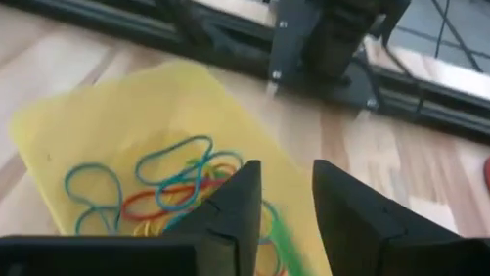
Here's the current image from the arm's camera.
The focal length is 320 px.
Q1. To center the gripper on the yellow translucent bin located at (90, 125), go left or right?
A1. Left

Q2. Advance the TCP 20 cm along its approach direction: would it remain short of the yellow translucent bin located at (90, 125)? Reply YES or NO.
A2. NO

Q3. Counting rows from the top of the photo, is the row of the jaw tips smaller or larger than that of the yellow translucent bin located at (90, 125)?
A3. Larger

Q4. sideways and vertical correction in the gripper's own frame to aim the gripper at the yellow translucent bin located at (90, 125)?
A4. 12.3 cm left, then 2.4 cm down

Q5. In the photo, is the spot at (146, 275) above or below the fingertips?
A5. Below

